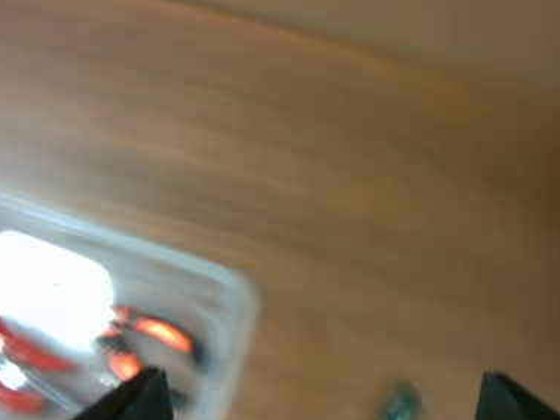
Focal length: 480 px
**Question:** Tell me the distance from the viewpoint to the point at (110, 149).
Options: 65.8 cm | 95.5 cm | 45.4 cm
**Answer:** 45.4 cm

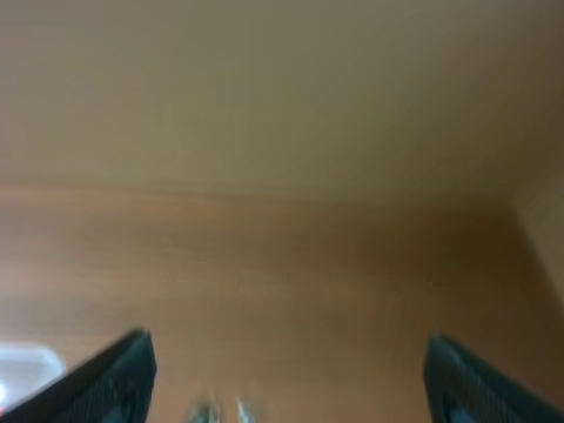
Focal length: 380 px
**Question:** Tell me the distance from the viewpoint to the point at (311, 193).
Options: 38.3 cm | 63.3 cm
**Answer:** 63.3 cm

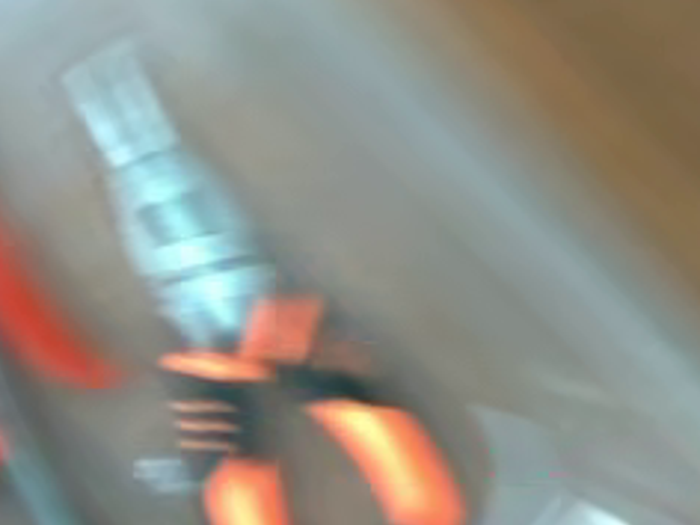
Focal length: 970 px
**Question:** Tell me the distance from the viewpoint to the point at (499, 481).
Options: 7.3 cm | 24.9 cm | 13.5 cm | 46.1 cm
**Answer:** 24.9 cm

